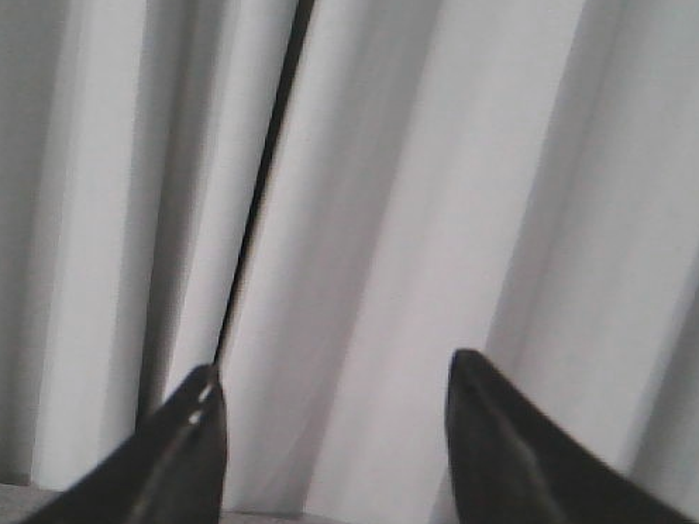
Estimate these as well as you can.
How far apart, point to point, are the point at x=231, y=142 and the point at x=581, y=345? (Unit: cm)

37.2

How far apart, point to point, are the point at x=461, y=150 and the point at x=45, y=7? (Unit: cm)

35.5

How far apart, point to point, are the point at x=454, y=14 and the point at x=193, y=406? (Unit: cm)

52.6

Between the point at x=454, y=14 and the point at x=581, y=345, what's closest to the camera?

point at x=454, y=14

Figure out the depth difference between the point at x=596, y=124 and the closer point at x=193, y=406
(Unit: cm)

51.2

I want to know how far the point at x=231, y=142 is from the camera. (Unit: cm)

53.8

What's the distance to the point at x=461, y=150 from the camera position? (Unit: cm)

58.4

